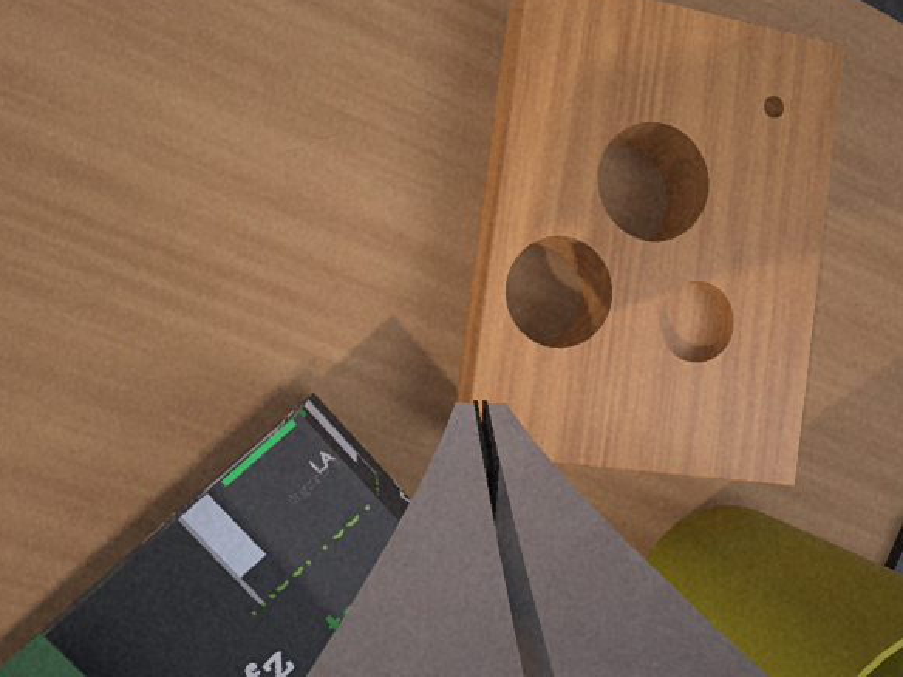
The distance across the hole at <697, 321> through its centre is 24 mm.
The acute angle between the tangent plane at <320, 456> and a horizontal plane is 0 deg.
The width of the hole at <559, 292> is 31 mm.
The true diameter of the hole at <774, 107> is 7 mm.
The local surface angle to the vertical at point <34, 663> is 19 deg.
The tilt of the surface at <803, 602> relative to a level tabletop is 88 deg.
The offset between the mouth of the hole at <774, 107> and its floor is 3 mm.
